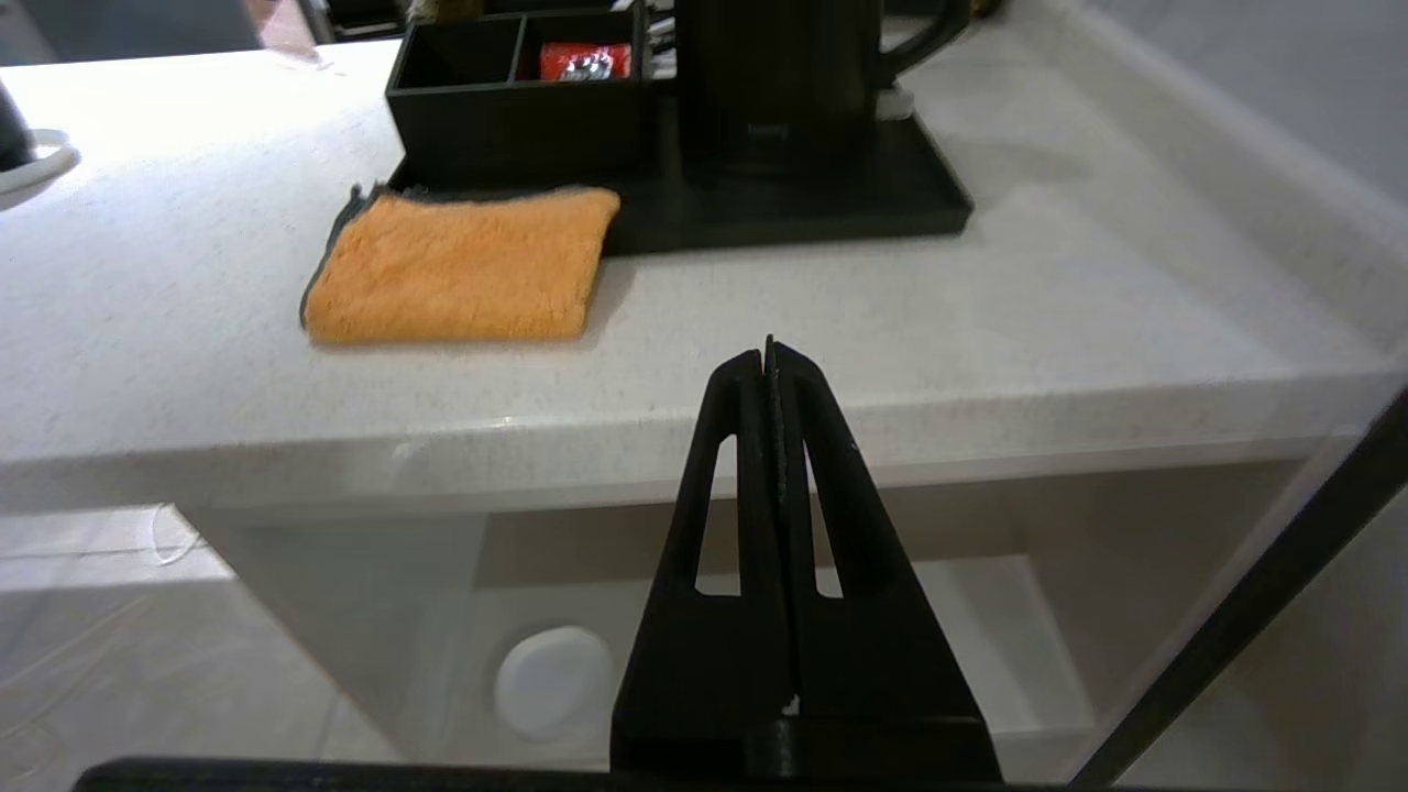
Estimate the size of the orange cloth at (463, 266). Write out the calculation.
True span ≈ 14.9 cm
Opposite edges: (319, 265), (599, 268)
Span in pixels = √((599 - 319)² + (268 - 265)²) = 280 px
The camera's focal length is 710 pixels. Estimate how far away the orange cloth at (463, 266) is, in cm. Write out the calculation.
Depth = focal length × true span / span in pixels = 710 × 14.9 / 280 = 37.8 cm
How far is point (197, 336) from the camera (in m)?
0.376
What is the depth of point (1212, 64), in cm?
43.4
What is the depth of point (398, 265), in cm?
37.5
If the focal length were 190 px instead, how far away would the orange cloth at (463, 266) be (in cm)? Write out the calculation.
Depth = focal length × true span / span in pixels = 190 × 14.9 / 280 = 10.1 cm
